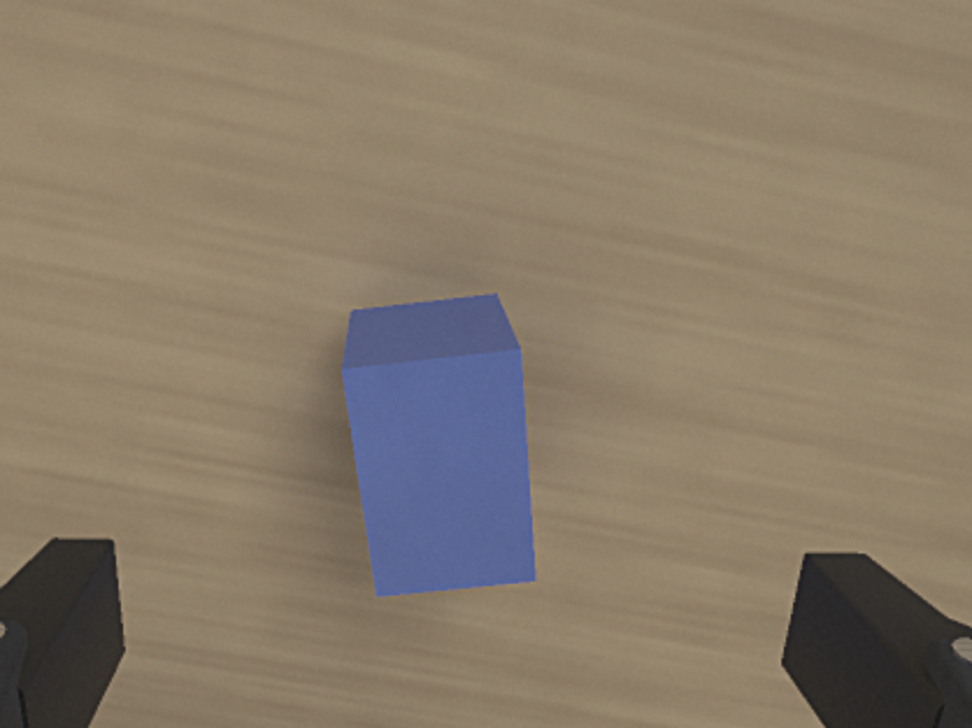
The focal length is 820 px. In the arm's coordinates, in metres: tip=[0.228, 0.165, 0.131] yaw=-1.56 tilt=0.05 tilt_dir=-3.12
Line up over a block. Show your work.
Block: at (440, 445)
Spot straight below the gripper: (437, 441)
Offset right in the image ≈ 0.000 m
Offset up in the image ≈ -0.001 m
Image right, in the arm's axes = (cos(yaw), sin(yaw)) = (cos(-1.56), sin(-1.56)) = (0.011, -1.000)
Image up, in the arm's axes = (-sin(yaw), cos(yaw)) = (1.000, 0.011)
Move = offset right × image right + offset up × image up = 0.000 × (0.011, -1.000) + (-0.001) × (1.000, 0.011) = (-0.001, 0.000) m
New position = tip + move = (0.228, 0.165) + (-0.001, 0.000) = (0.227, 0.165) m
Distance to move = √((-0.001)² + 0.000²) = 0.001 m
Lined up to begin with (within 0.02 m)? 0.001 < 0.02, so yes
